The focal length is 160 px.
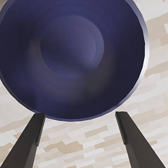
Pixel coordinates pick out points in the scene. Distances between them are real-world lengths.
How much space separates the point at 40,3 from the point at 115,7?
0.052m

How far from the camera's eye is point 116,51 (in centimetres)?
13.8

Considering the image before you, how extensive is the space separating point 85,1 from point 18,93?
0.287ft

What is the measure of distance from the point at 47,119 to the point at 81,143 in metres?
0.061

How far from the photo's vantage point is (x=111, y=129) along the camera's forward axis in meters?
0.201

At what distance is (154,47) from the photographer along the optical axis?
0.151m

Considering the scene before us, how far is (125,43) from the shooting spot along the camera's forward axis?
0.127m

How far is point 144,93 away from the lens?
17.7 cm

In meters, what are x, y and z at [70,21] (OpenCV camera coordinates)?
(-0.012, -0.052, 0.131)

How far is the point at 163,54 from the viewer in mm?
156

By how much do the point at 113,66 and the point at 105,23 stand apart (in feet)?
0.125

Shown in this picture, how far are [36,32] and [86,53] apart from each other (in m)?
0.047

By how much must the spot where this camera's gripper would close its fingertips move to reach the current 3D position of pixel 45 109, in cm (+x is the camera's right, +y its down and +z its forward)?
(-3.1, -0.2, 0.9)

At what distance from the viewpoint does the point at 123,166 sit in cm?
24.2

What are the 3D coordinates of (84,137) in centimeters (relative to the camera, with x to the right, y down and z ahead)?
(0.1, 7.0, 20.6)

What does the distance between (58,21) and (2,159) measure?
204 millimetres

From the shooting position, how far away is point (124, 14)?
109 mm

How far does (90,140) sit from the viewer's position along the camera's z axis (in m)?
0.210

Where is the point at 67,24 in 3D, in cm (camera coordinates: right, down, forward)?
(-1.4, -5.0, 13.2)

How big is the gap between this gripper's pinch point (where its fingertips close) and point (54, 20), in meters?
0.080
